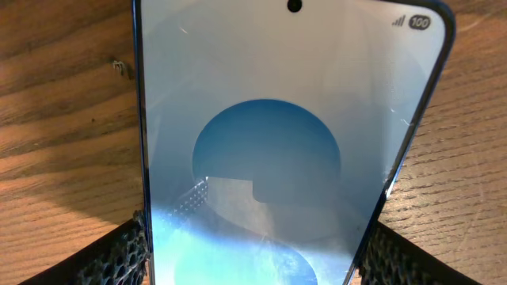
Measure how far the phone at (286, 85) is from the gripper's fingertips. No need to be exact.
My estimate: 0.06 m.
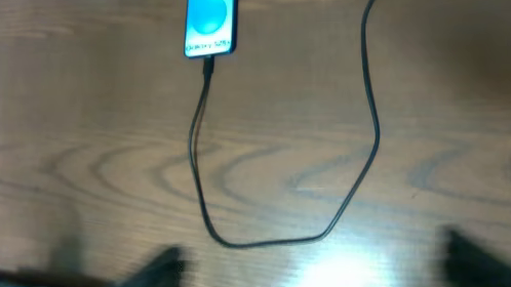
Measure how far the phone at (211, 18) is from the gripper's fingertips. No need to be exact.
My estimate: 0.41 m.
